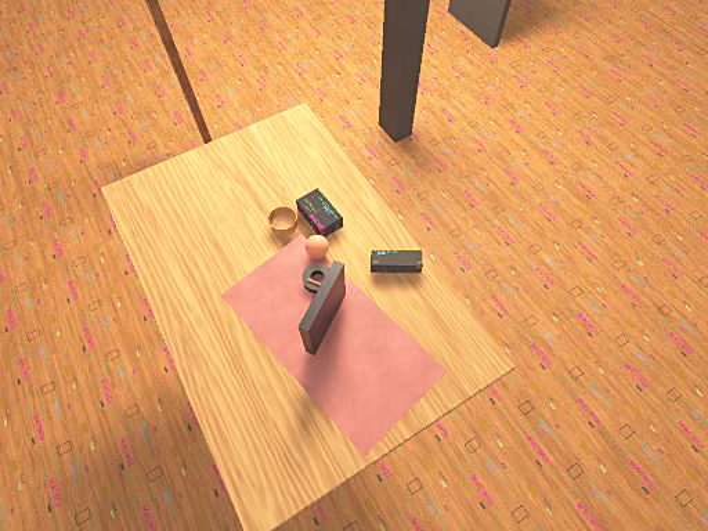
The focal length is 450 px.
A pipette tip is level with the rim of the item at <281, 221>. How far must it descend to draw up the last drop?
1.1 inches
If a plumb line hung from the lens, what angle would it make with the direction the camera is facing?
29°
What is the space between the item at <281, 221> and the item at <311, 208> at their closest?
0.7 inches
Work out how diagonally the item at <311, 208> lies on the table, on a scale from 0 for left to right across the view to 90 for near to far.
54°
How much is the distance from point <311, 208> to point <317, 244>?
4.6 inches
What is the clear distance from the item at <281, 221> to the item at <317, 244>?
2.3 inches
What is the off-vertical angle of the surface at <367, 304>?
89°
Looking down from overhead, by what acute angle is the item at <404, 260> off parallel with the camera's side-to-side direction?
1°
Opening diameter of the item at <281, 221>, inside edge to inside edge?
2.7 inches
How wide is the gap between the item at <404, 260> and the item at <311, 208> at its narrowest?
4.5 inches
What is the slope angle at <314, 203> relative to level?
0°
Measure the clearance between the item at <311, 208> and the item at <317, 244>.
0.5 inches
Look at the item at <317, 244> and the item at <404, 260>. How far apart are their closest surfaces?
4.0 inches
